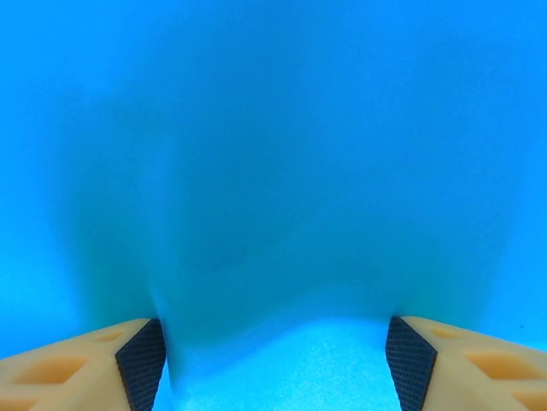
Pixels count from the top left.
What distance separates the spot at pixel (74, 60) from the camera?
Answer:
approximately 0.065 metres
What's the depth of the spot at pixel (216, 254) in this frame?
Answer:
approximately 0.082 metres
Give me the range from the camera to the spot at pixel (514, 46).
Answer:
approximately 0.064 metres
